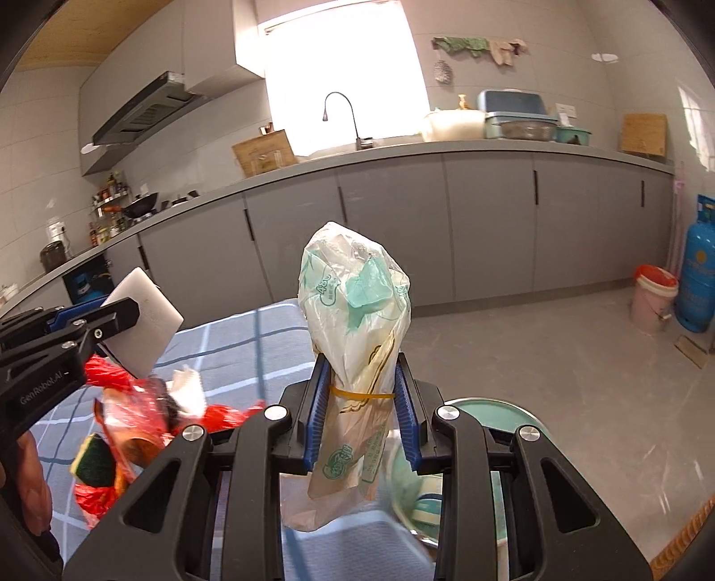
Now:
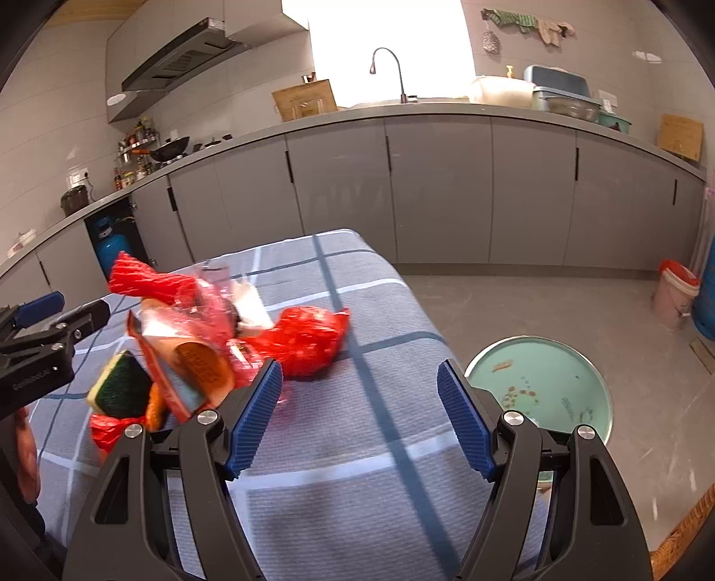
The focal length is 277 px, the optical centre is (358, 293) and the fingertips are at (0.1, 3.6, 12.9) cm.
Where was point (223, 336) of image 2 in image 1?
[159, 431]
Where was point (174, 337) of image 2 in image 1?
[124, 432]
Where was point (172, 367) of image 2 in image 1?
[127, 453]
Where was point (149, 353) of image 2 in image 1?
[111, 438]
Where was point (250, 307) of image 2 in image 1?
[188, 396]
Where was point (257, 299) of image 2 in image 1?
[198, 386]
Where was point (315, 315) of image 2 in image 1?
[225, 416]
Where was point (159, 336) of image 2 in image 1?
[115, 428]
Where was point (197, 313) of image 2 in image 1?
[139, 411]
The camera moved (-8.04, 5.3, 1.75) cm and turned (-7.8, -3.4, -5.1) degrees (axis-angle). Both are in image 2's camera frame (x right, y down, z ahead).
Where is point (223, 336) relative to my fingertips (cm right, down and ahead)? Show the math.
Same point in image 1: (159, 431)
Lens distortion: too large to triangulate
Depth by eye ≈ 19.0 cm
Right of the camera ≈ -10.2 cm
Down from the camera ≈ 3.2 cm
Offset = (right, down, depth) - fingertips = (-10.2, 3.2, 19.0) - (0.1, 3.6, 12.9) = (-10.3, -0.4, 6.1) cm
Is that point where the fingertips would close? no
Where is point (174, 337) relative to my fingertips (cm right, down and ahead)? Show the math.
Same point in image 1: (124, 432)
Lens distortion: too large to triangulate
Depth by eye ≈ 17.1 cm
Right of the camera ≈ -13.6 cm
Down from the camera ≈ 3.3 cm
Offset = (right, down, depth) - fingertips = (-13.6, 3.3, 17.1) - (0.1, 3.6, 12.9) = (-13.7, -0.3, 4.2) cm
Is that point where the fingertips would close? no
